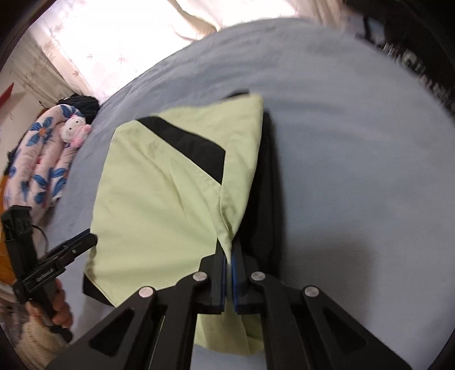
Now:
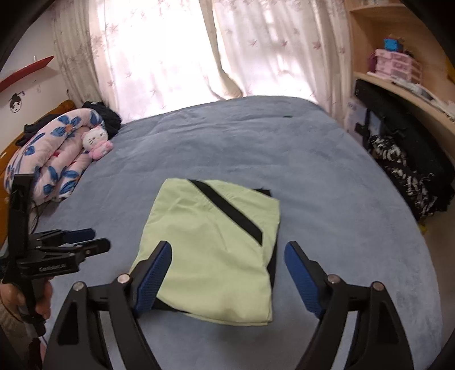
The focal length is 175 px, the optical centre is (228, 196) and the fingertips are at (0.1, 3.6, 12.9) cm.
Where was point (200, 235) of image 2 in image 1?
[148, 192]
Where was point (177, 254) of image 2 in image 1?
[123, 232]
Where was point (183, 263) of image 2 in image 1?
[130, 244]
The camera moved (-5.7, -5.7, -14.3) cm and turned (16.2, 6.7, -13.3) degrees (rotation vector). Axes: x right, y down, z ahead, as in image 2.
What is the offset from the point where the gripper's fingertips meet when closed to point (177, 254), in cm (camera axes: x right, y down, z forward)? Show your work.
Match in image 1: (123, 232)
Lens distortion: large, but it has little effect on this depth
Corrected for the turn = (123, 232) rotated by (-16.2, -6.7, 13.3) degrees = (69, 260)
Disparity in x = 69 - 177 = -108 px
Pixels from centre = 69 - 228 = -159 px
Depth = (focal length * move right - pixels from centre * move ahead) / disparity = (175 * (-5.7) - (-159) * (-14.3)) / (-108) = (-997.5 - 2273.7) / (-108) = -3271.2 / (-108) = 30.3 cm
Right of the camera ≈ -9.5 cm
Down from the camera ≈ 10.7 cm
Offset = (right, down, depth) - fingertips = (-9.5, 10.7, 30.3) - (0.1, 3.6, 12.9) = (-9.6, 7.1, 17.4) cm
If I closed now, would that point be between the fingertips? no
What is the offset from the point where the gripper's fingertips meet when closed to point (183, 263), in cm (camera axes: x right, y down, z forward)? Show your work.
Match in image 1: (130, 244)
Lens distortion: large, but it has little effect on this depth
Corrected for the turn = (130, 244) rotated by (-16.2, -6.7, 13.3) degrees = (71, 277)
Disparity in x = 71 - 183 = -112 px
Pixels from centre = 71 - 228 = -157 px
Depth = (focal length * move right - pixels from centre * move ahead) / disparity = (175 * (-5.7) - (-157) * (-14.3)) / (-112) = (-997.5 - 2245.1) / (-112) = -3242.6 / (-112) = 29.0 cm
Right of the camera ≈ -8.1 cm
Down from the camera ≈ 12.0 cm
Offset = (right, down, depth) - fingertips = (-8.1, 12.0, 29.0) - (0.1, 3.6, 12.9) = (-8.2, 8.4, 16.1) cm
If I closed now, would that point be between the fingertips? no
